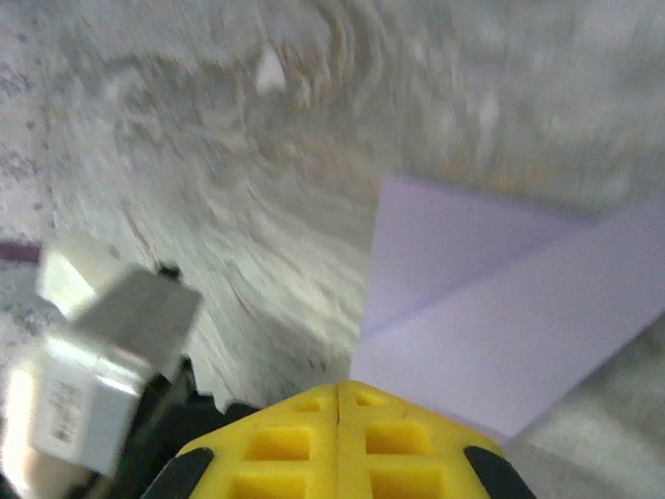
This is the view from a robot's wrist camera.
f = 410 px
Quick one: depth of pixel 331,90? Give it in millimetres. Close to 149 mm.
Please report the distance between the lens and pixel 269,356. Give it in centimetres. 19.8 cm from the camera.
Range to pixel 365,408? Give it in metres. Its depth is about 0.078 m.
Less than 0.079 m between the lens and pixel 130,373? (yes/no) no
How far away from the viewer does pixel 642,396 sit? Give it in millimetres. Estimated at 89 mm.
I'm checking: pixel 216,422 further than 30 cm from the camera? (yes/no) no
